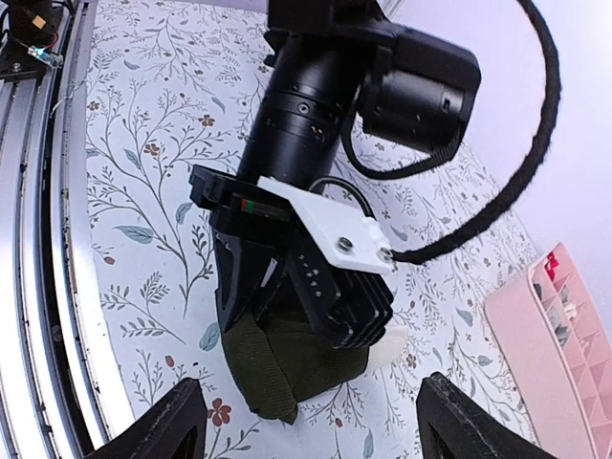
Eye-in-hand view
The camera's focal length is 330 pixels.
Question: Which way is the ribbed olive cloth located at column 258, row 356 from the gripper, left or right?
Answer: The answer is left.

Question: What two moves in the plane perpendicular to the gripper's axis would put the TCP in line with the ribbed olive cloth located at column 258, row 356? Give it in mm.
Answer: The gripper should go 33 mm to the left and 72 mm down.

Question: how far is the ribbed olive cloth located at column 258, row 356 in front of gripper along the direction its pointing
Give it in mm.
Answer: 81 mm more.

